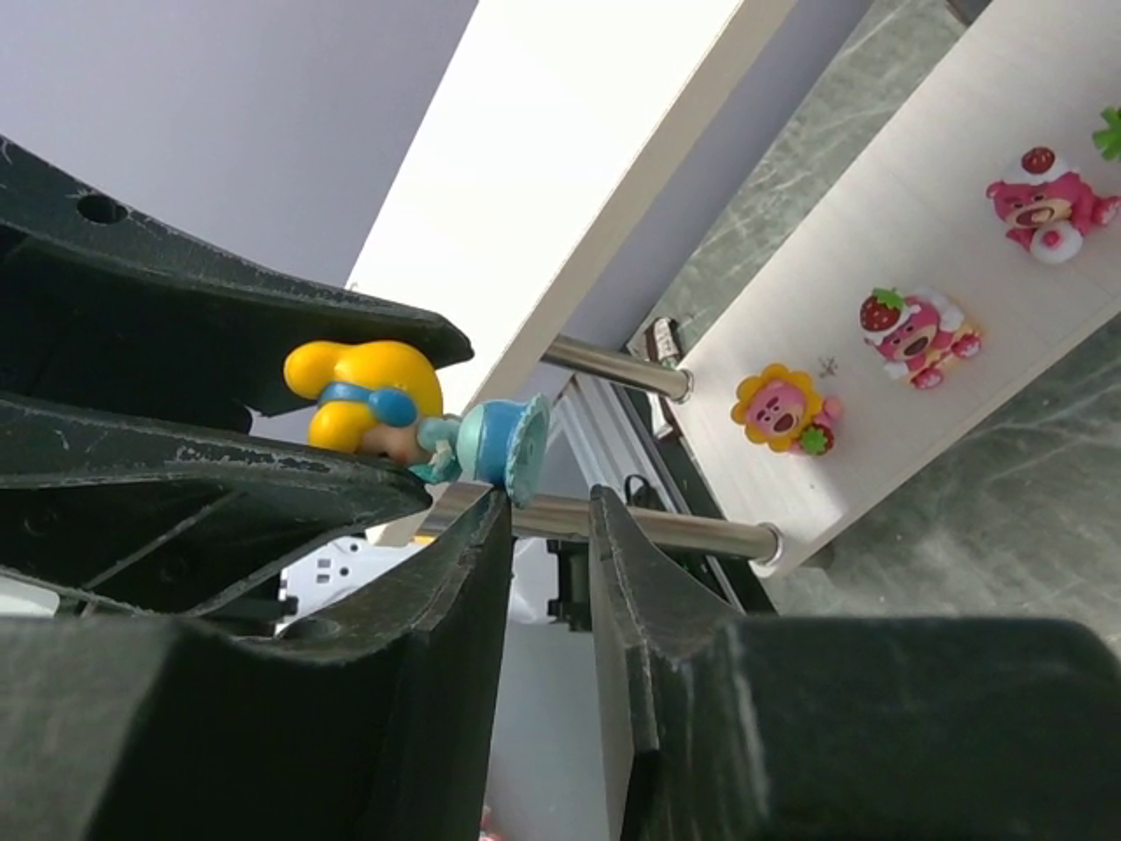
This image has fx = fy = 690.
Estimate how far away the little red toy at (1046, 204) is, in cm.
35.9
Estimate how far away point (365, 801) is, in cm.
6.3
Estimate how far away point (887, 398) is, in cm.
43.3
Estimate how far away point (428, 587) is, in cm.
8.9
